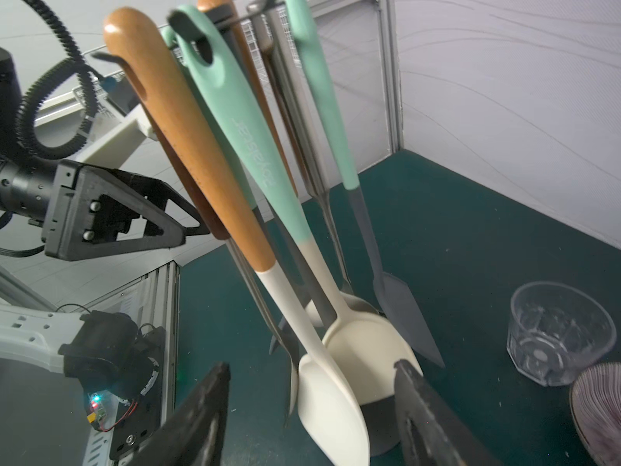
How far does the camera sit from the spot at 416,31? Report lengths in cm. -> Approximately 58.6 centimeters.
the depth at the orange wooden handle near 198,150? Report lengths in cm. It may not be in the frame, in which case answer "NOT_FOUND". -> Approximately 11.3 centimeters.
